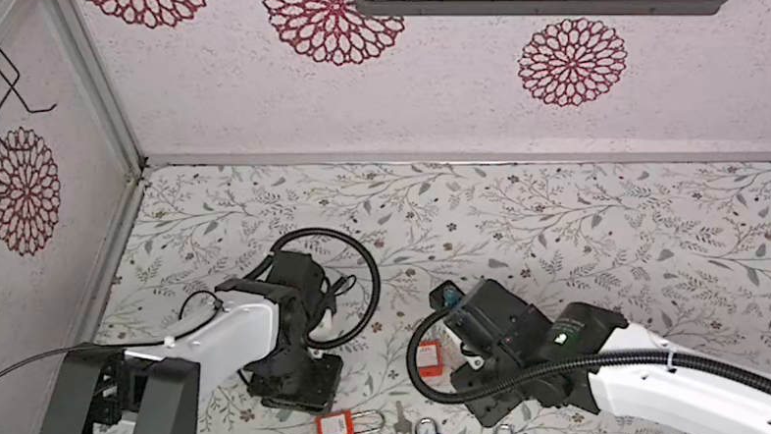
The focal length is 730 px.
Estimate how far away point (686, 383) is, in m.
0.532
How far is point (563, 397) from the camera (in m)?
0.591
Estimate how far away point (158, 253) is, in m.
1.116
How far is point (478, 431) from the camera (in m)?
0.934
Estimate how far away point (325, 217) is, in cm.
116.1
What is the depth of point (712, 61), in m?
1.148
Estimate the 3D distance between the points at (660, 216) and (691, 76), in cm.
23.0
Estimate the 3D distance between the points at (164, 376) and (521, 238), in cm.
71.1
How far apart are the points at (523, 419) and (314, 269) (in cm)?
33.9
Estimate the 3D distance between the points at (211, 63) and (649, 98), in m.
0.701
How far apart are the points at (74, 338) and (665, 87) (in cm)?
98.9
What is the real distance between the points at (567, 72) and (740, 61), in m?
0.269
